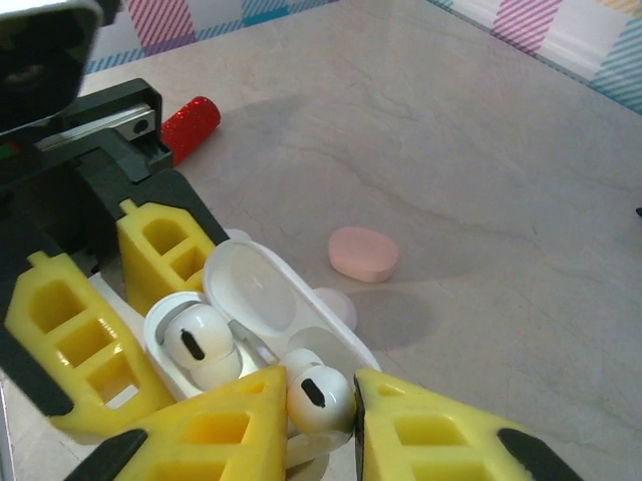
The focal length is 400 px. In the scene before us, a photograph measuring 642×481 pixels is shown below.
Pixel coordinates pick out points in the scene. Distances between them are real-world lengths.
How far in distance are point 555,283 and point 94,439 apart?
355 millimetres

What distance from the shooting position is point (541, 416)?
0.896 feet

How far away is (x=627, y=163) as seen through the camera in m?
0.425

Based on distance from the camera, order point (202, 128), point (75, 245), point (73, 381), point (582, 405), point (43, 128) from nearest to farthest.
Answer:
point (73, 381)
point (43, 128)
point (75, 245)
point (582, 405)
point (202, 128)

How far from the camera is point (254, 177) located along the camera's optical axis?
41.5 centimetres

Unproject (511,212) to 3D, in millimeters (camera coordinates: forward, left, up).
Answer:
(384, -191, 28)

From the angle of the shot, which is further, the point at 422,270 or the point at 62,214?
the point at 422,270

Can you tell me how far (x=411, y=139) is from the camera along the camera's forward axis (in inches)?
17.76

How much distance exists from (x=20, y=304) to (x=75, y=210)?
41 millimetres

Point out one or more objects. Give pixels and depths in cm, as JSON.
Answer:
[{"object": "pale pink case", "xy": [363, 253], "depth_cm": 32.7}]

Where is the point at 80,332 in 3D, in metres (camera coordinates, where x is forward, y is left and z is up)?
(0.097, 0.059, -0.023)

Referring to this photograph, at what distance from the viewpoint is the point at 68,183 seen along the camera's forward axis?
0.115 m

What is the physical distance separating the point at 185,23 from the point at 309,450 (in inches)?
27.07

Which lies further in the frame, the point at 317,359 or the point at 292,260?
the point at 292,260

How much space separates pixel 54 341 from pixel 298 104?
1.464ft

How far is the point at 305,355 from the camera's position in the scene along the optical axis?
9.5 cm

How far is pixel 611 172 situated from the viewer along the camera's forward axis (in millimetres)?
417

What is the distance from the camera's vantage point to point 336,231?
341 mm
